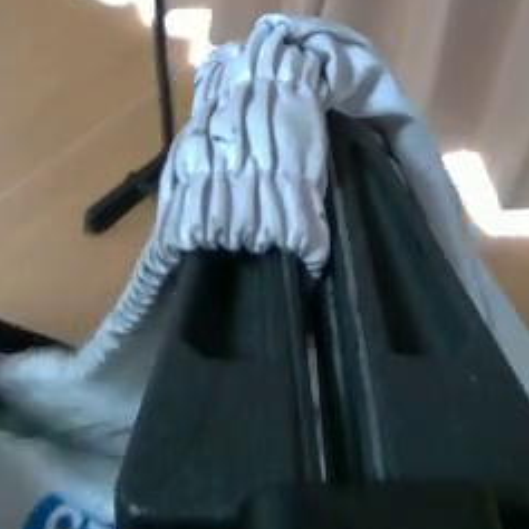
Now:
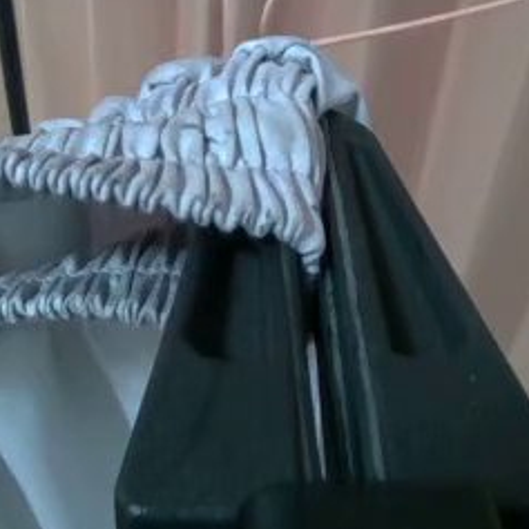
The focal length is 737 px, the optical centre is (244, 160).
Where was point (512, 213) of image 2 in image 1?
out of view
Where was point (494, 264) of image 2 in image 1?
out of view
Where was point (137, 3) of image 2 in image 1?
out of view
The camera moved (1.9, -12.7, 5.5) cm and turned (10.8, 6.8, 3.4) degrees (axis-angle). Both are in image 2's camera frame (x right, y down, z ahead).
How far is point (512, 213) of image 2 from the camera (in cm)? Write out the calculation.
Same point in image 1: out of view, so can't triangulate
Estimated depth ≈ 84.4 cm
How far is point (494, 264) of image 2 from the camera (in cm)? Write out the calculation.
Same point in image 1: out of view, so can't triangulate
Estimated depth ≈ 89.4 cm
